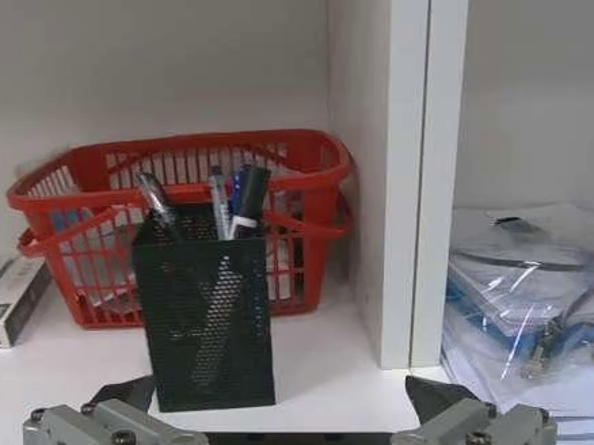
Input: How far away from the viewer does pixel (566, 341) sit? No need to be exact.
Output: 32cm.
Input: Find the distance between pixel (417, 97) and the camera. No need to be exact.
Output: 28cm.
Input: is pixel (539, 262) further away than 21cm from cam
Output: Yes.
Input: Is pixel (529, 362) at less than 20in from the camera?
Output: Yes.
